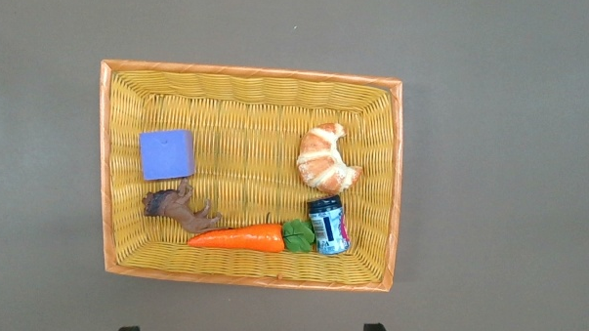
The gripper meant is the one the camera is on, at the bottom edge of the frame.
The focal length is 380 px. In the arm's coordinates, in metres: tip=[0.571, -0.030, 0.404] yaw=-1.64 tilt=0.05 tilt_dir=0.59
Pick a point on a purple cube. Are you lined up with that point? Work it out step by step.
Purple cube: pixel (166, 151)
Going straight down, the gripper lands at: (276, 211)
Error right in the image ≈ -0.141 m
Error up in the image ≈ 0.089 m
Image right, in the arm's axes = (cos(yaw), sin(yaw)) = (cos(-1.64), sin(-1.64)) = (-0.069, -0.998)
Image up, in the arm's axes = (-sin(yaw), cos(yaw)) = (0.998, -0.069)
Move = error right × image right + error up × image up = -0.141 × (-0.069, -0.998) + 0.089 × (0.998, -0.069) = (0.099, 0.135) m
Target = tip + move = (0.571, -0.030) + (0.099, 0.135) = (0.670, 0.105) m
Length of the move = √(0.099² + 0.135²) = 0.167 m
Lined up (within 0.02 m)? 0.167 ≥ 0.02, so no
